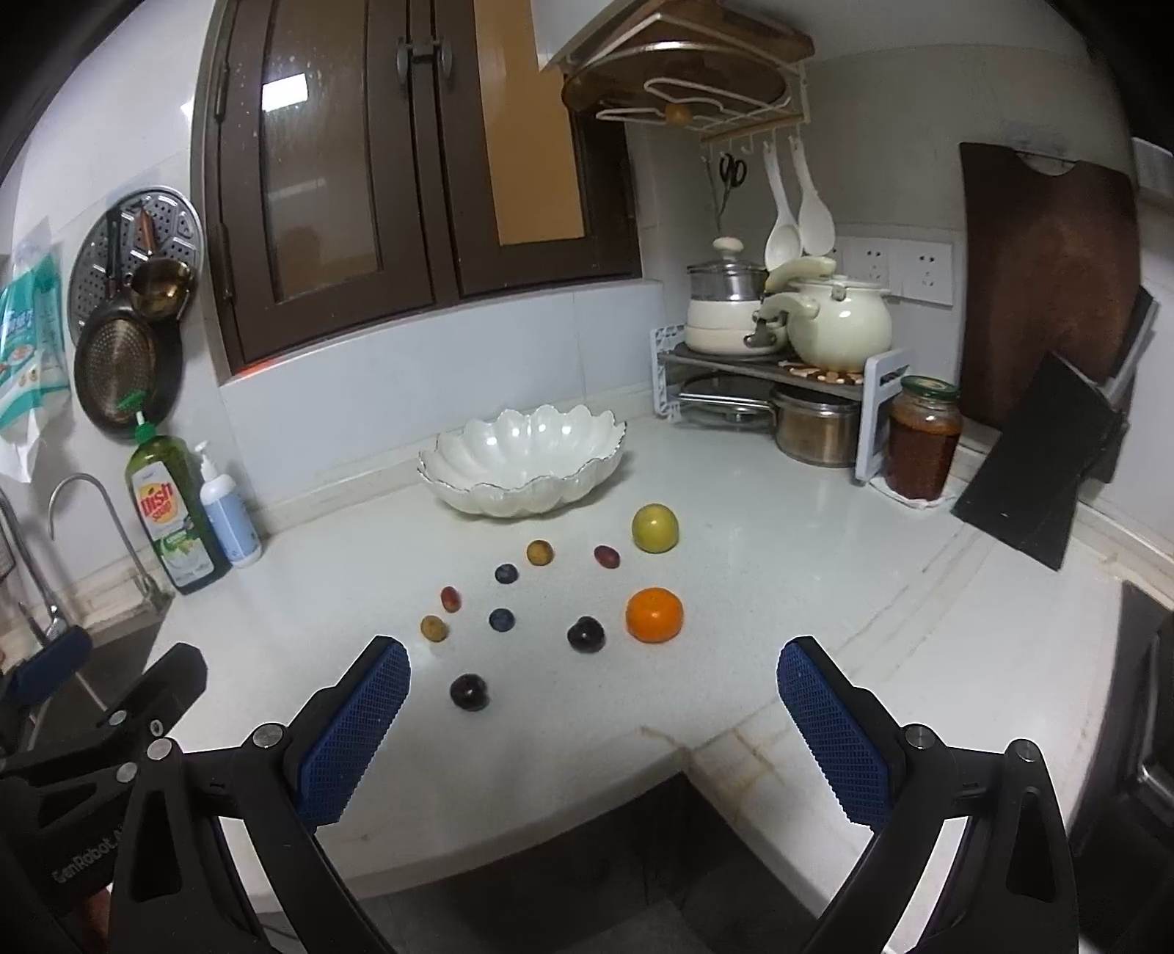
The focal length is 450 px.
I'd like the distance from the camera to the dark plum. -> about 34.1 cm
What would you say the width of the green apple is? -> about 4.8 cm
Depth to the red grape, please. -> about 44.3 cm
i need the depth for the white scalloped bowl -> about 69.1 cm
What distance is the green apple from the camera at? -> about 44.1 cm
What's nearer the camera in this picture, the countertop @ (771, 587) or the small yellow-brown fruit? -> the countertop
